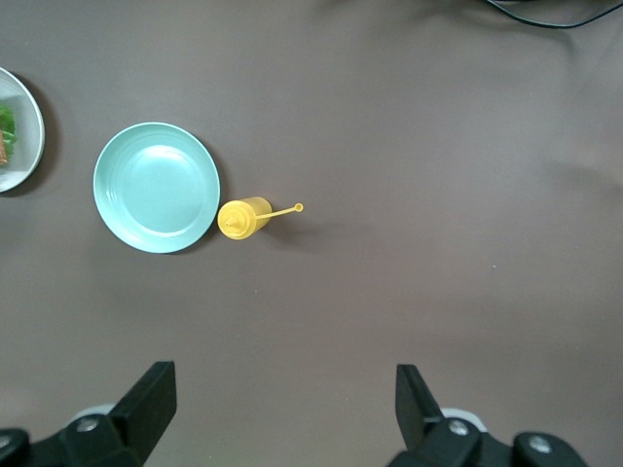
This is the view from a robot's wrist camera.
Prompt: What's the actual width across the mint-green plate?
Response: 0.196 m.

Prompt: Guess how far the mint-green plate is from the lens.
Response: 0.592 m.

